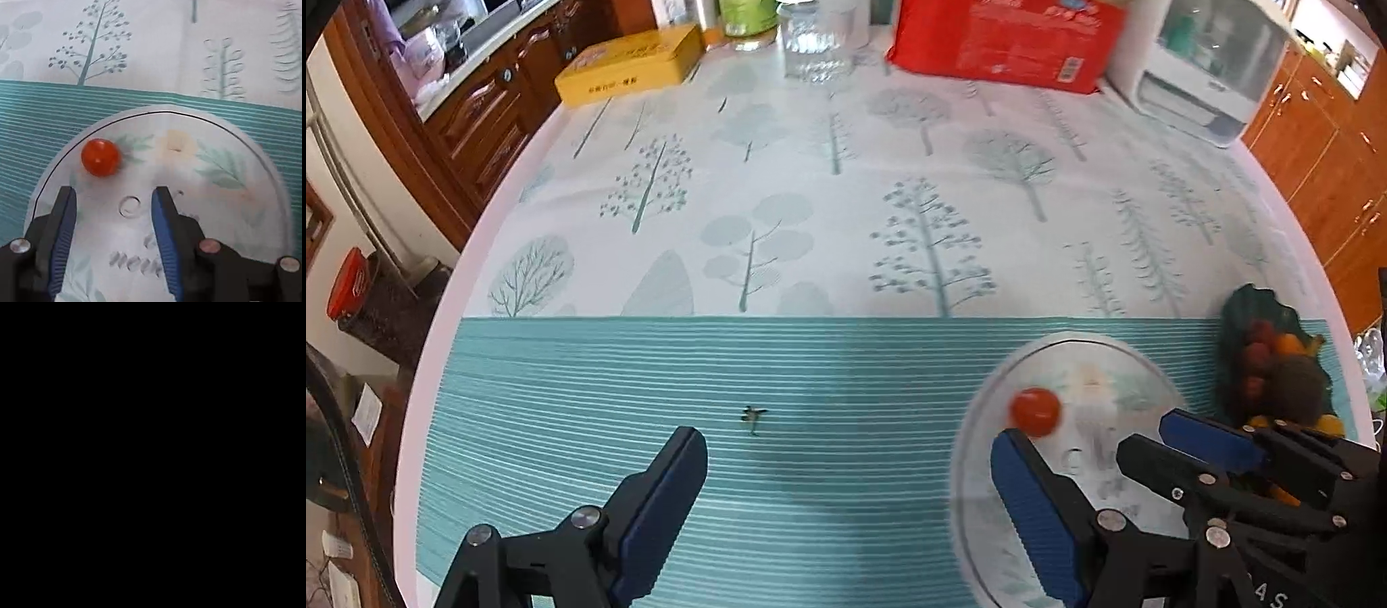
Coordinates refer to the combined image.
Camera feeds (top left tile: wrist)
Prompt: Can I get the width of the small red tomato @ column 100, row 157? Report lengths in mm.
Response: 30 millimeters.

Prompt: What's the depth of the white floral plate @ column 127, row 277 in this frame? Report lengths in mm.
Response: 169 millimeters.

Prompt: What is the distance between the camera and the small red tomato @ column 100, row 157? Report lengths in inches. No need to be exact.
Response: 8 inches.

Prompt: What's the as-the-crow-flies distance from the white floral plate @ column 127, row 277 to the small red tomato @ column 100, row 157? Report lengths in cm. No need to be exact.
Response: 9 centimeters.

